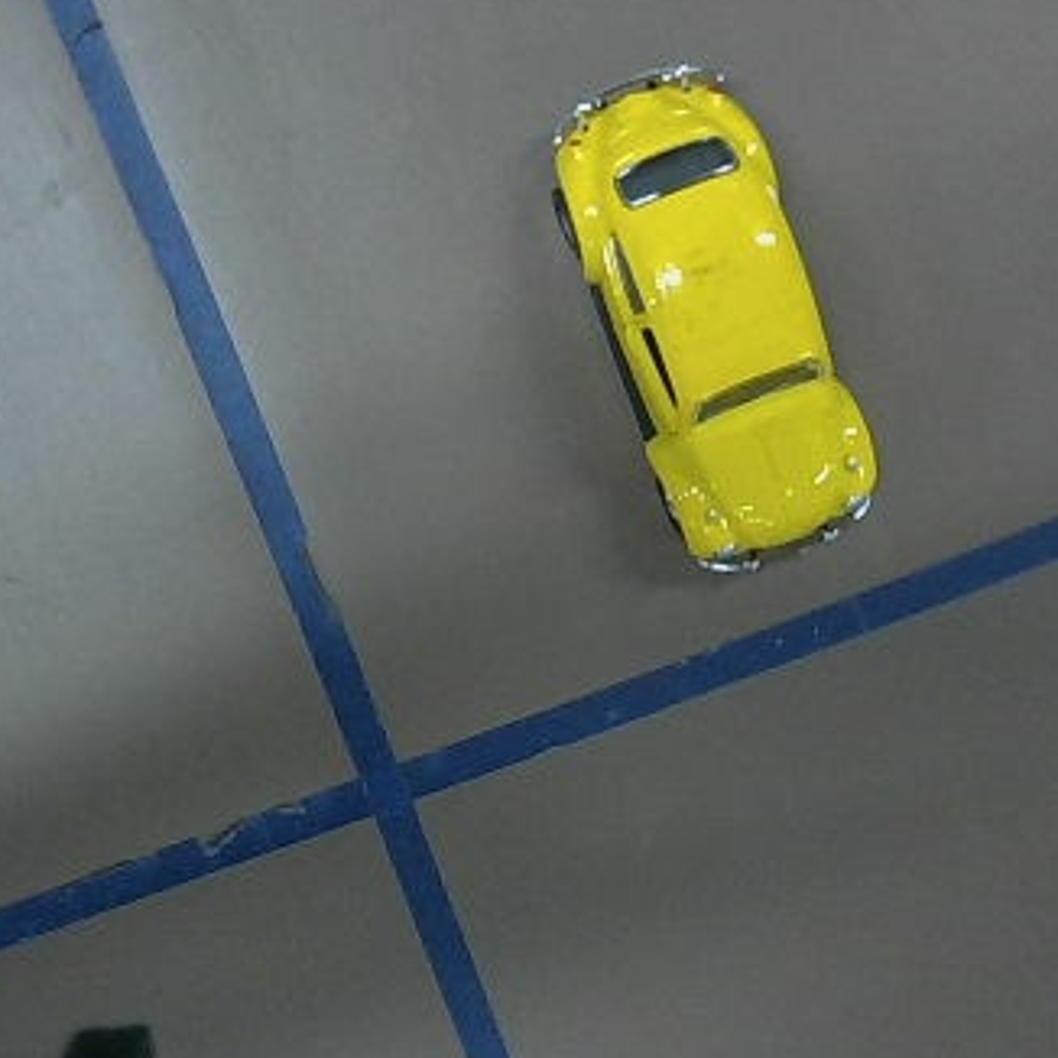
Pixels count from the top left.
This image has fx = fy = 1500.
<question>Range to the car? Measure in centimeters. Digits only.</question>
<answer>32.2</answer>
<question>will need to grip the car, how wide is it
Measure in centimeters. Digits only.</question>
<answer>4.5</answer>
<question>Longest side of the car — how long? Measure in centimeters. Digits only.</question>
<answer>11.2</answer>
